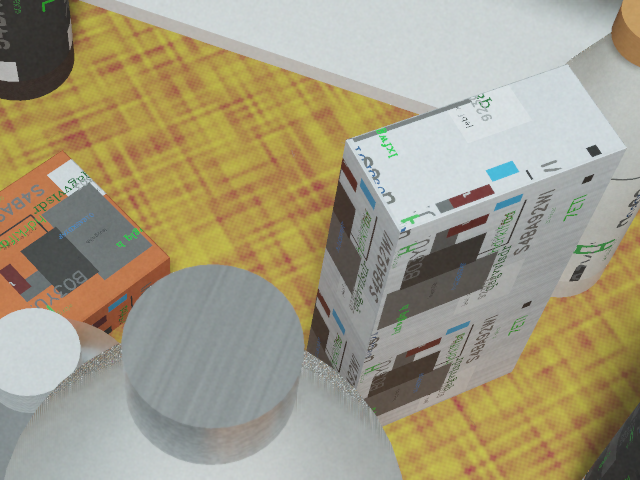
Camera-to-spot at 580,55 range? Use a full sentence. The range from the camera to the spot at 580,55 is 49.5 centimetres.
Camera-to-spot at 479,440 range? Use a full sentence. The range from the camera to the spot at 479,440 is 54.2 centimetres.
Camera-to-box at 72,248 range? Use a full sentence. The range from the camera to the box at 72,248 is 54.0 centimetres.
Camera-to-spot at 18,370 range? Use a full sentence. The range from the camera to the spot at 18,370 is 38.7 centimetres.
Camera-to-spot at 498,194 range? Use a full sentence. The range from the camera to the spot at 498,194 is 40.0 centimetres.
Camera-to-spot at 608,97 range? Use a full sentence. The range from the camera to the spot at 608,97 is 47.6 centimetres.
